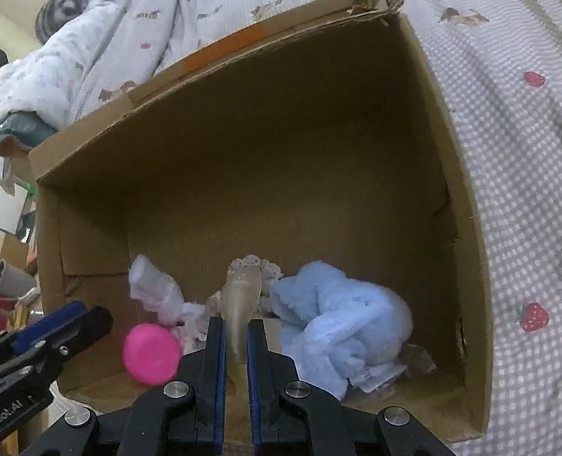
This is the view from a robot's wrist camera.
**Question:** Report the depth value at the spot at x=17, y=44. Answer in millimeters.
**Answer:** 2013 mm

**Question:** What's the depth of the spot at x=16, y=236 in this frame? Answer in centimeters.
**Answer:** 192.8 cm

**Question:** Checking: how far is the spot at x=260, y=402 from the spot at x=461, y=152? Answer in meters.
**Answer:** 0.107 m

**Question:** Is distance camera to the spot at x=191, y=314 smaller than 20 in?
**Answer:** Yes

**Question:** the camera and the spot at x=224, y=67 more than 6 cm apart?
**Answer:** Yes

